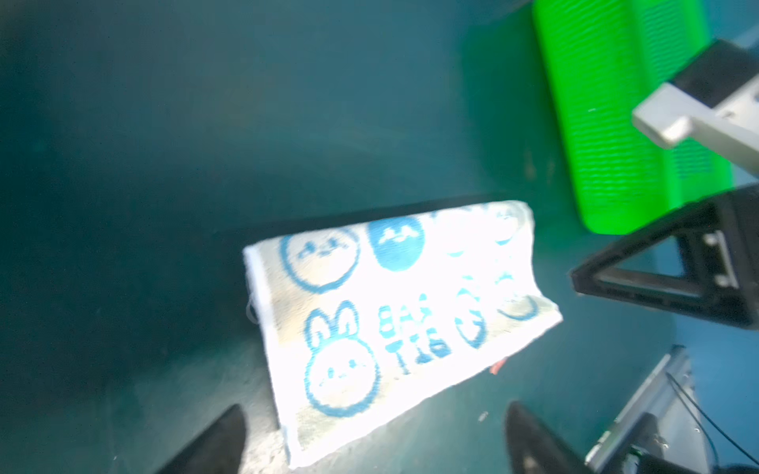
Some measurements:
[request] The green basket located at (608, 123) sideways from the fingers: how far? (in millimetres)
[reply] 252 right
[request] How far in the gripper's pointing direction does the green basket located at (608, 123) lie beyond the fingertips? (in millimetres)
[reply] 243
